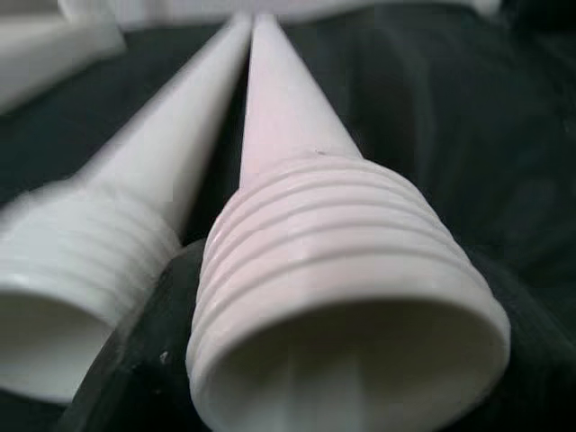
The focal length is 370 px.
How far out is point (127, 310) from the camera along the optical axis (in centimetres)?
6.5

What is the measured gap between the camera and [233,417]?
0.06 metres

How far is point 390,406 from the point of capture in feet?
0.20

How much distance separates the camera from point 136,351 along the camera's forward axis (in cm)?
5.7

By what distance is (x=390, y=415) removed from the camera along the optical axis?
0.06 m

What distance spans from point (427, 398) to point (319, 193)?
39 millimetres

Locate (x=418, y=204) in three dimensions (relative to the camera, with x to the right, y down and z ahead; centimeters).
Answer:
(2.3, -0.1, 6.5)

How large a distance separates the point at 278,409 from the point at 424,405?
0.080 ft

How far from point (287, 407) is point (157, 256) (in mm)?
40

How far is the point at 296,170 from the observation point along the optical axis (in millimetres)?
64

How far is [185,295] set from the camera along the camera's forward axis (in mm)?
63

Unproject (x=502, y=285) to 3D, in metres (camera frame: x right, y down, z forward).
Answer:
(0.038, 0.013, 0.064)

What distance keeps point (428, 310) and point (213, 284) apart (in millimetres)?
34

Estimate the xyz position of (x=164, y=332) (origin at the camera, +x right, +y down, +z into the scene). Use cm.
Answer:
(-2.0, 2.0, 5.8)

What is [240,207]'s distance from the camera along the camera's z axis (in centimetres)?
6.3

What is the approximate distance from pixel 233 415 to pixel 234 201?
0.115 ft

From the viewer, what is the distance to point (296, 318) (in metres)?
0.06
